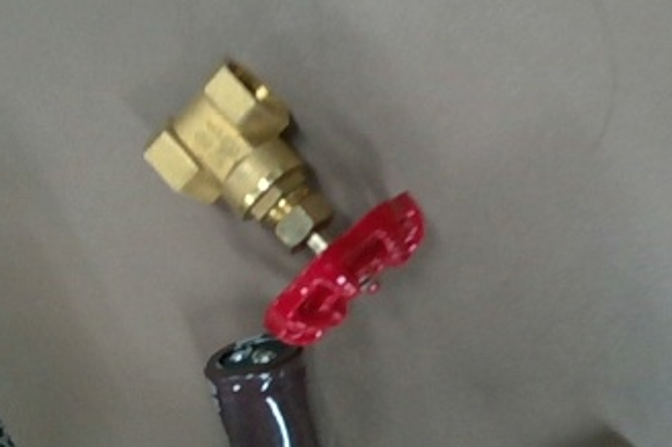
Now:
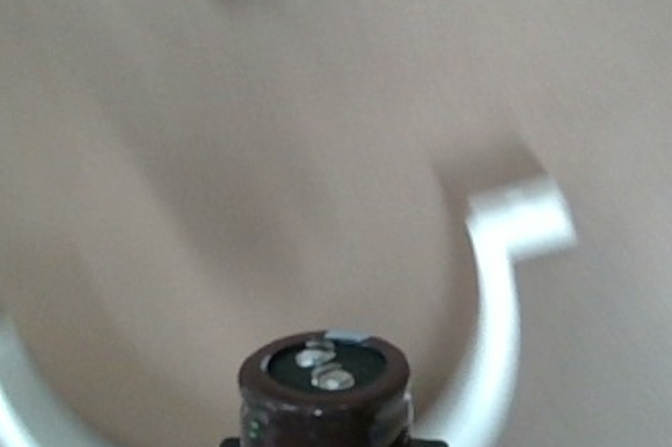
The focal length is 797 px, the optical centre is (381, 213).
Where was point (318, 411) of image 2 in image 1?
out of view
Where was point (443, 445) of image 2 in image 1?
on the gripper
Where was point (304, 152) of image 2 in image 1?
out of view
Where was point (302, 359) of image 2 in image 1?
out of view
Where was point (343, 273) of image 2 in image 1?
out of view
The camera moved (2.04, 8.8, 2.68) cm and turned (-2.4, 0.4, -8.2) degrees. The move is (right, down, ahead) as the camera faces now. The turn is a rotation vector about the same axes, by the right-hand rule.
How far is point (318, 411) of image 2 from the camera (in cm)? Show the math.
Same point in image 1: out of view, so can't triangulate
Depth by eye ≈ 12.6 cm
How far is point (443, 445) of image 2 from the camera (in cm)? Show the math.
Same point in image 1: it moves with the camera, so can't triangulate
Depth by eye ≈ 16.0 cm
